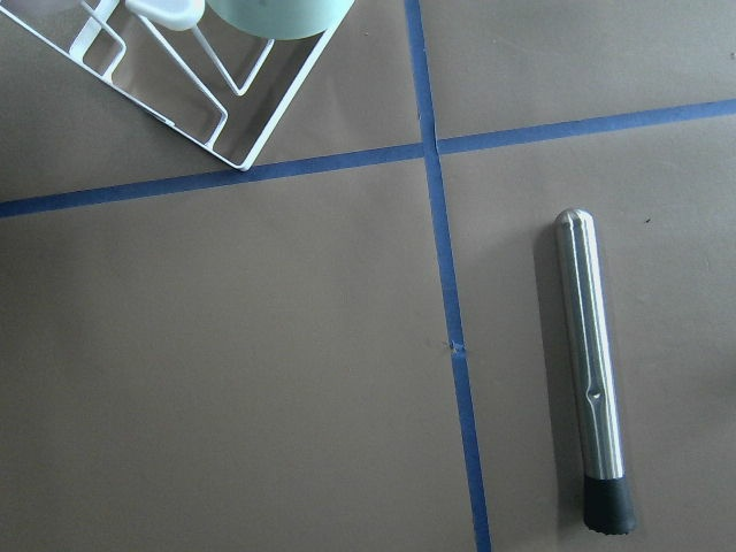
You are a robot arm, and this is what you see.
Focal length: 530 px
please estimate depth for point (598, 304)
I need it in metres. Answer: I'd estimate 0.339 m.
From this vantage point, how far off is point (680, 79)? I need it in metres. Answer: 0.350 m or so.
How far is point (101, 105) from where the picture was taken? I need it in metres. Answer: About 0.348 m.
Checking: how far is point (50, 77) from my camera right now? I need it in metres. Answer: Roughly 0.347 m from the viewpoint.
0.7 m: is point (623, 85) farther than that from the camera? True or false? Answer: false
